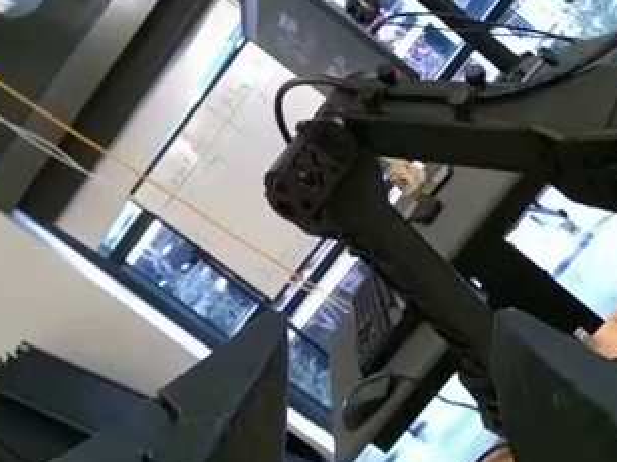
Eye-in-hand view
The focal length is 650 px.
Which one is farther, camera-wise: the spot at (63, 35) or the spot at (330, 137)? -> the spot at (63, 35)
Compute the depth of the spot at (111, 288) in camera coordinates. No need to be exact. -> 3.5 meters
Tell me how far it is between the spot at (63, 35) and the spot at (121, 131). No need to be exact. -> 0.6 meters
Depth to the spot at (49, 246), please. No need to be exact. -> 3.4 meters
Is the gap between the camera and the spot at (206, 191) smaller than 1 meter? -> no
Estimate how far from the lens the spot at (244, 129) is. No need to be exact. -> 3.4 meters
